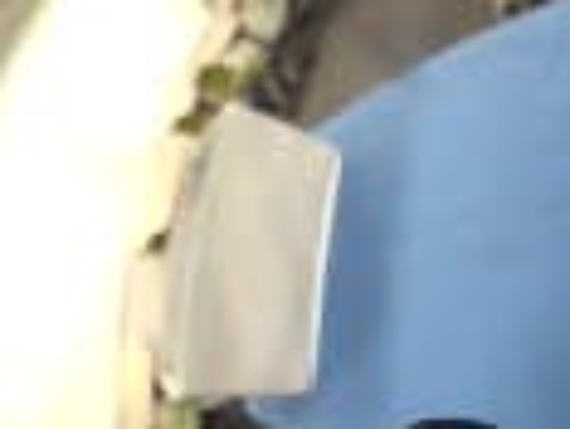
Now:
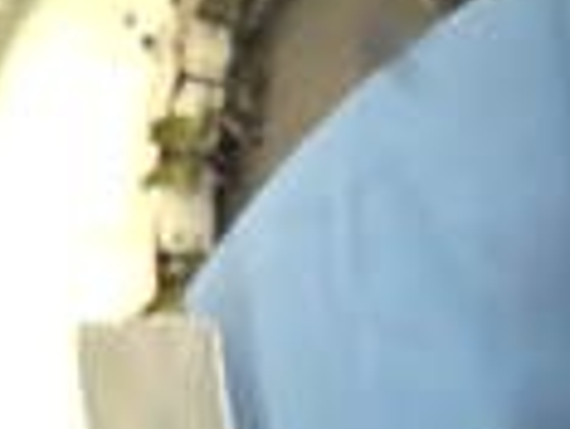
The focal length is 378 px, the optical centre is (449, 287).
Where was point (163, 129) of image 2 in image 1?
[209, 75]
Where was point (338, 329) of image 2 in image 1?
[516, 93]
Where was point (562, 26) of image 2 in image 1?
out of view
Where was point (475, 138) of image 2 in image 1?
out of view
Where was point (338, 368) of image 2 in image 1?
[511, 113]
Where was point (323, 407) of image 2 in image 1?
[487, 143]
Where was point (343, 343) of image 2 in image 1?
[519, 98]
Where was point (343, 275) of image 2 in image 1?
[525, 67]
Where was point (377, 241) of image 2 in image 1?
[556, 47]
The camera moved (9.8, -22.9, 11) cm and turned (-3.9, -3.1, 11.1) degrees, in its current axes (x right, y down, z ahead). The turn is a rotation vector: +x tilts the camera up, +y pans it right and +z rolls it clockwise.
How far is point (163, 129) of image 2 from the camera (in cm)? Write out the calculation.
Same point in image 1: (209, 75)
Lens distortion: too large to triangulate
Estimated depth ~ 219.5 cm
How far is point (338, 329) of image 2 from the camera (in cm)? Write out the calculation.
Same point in image 1: (516, 93)
Lens distortion: too large to triangulate
Estimated depth ~ 19.2 cm
